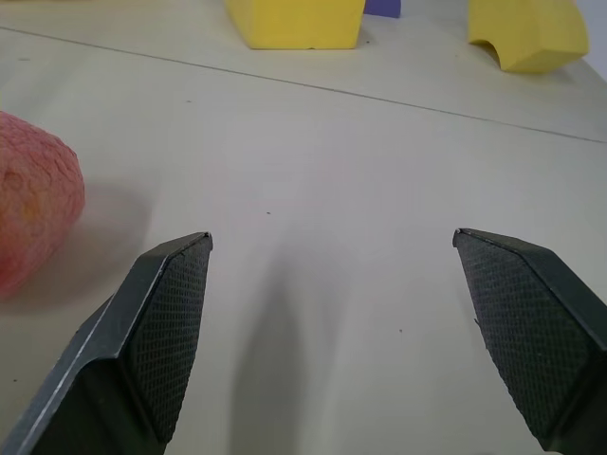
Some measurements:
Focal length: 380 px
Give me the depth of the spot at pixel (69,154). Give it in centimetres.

13.0 cm.

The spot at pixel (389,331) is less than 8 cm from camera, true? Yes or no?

No.

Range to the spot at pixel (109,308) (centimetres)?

6.2 cm.

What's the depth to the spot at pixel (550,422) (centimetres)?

6.5 cm.

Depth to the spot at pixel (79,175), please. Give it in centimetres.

13.1 cm.

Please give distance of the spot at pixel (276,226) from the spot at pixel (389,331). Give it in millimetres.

60 mm.

